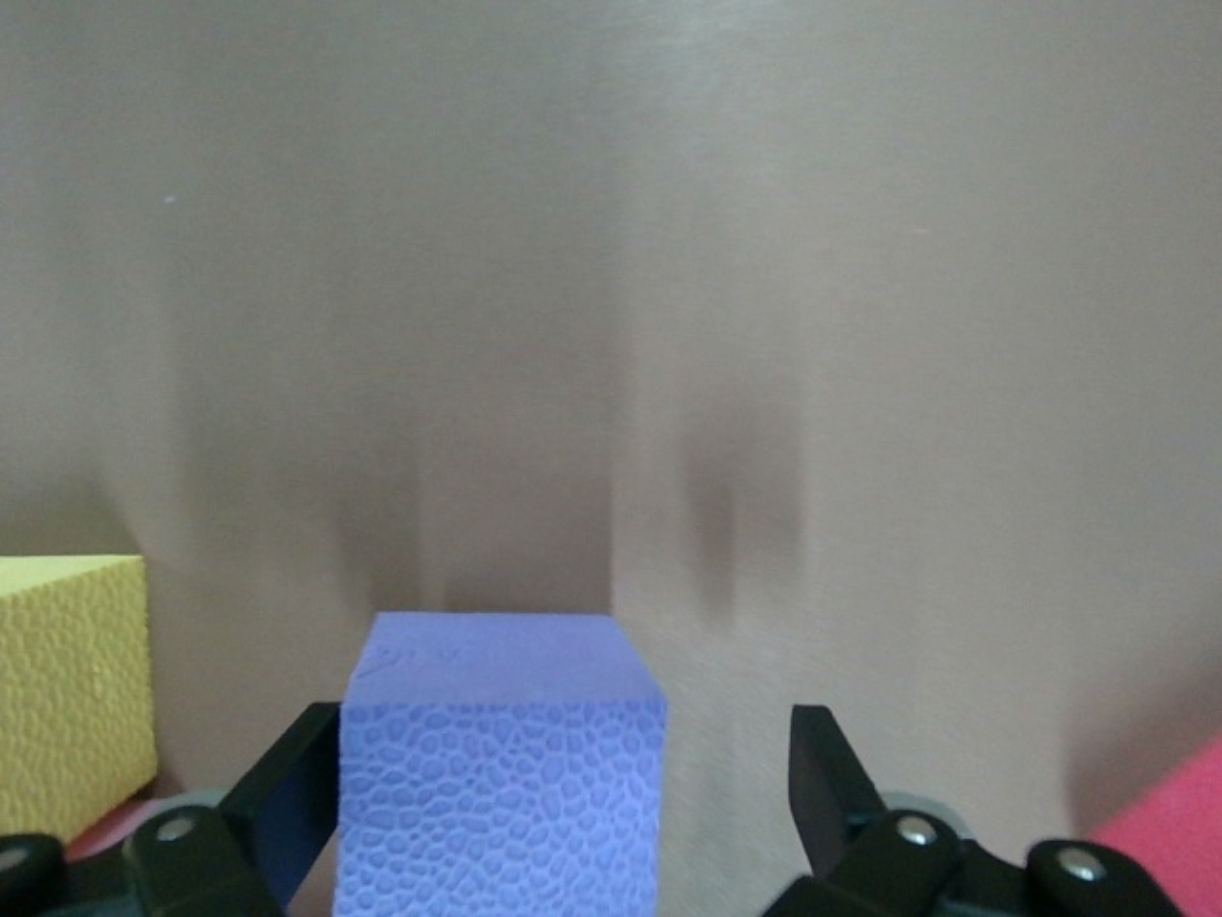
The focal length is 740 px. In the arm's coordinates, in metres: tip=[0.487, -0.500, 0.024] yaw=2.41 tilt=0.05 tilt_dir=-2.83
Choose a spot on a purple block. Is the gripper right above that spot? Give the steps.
Purple block: pixel (503, 763)
Spot straight below the gripper: (570, 746)
Gap right in the picture ≈ -0.009 m
Gap up in the picture ≈ 0.015 m, after correcting for the viewing angle (in raw pixels, the point is below the landing spot)
Picture right, in the arm's axes = (cos(yaw), sin(yaw)) = (cos(2.41), sin(2.41)) = (-0.744, 0.668)
Picture up, in the arm's axes = (-sin(yaw), cos(yaw)) = (-0.668, -0.744)
Move = gap right × picture right + gap up × picture up = -0.009 × (-0.744, 0.668) + 0.015 × (-0.668, -0.744) = (-0.003, -0.017) m
Target = tip + move = (0.487, -0.500) + (-0.003, -0.017) = (0.484, -0.517) m
Distance to move = √((-0.003)² + (-0.017)²) = 0.017 m
Lined up (within 0.02 m)? 0.017 < 0.02, so yes
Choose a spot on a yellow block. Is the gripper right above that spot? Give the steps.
Yellow block: pixel (67, 690)
Spot straight below the gripper: (570, 746)
Gap right in the picture ≈ -0.113 m
Gap up in the picture ≈ 0.014 m
Picture right, in the arm's axes = (cos(yaw), sin(yaw)) = (cos(2.41), sin(2.41)) = (-0.744, 0.668)
Picture up, in the arm's axes = (-sin(yaw), cos(yaw)) = (-0.668, -0.744)
Move = gap right × picture right + gap up × picture up = -0.113 × (-0.744, 0.668) + 0.014 × (-0.668, -0.744) = (0.075, -0.086) m
Target = tip + move = (0.487, -0.500) + (0.075, -0.086) = (0.562, -0.586) m
Distance to move = √(0.075² + (-0.086)²) = 0.114 m
Lined up (within 0.02 m)? 0.114 ≥ 0.02, so no
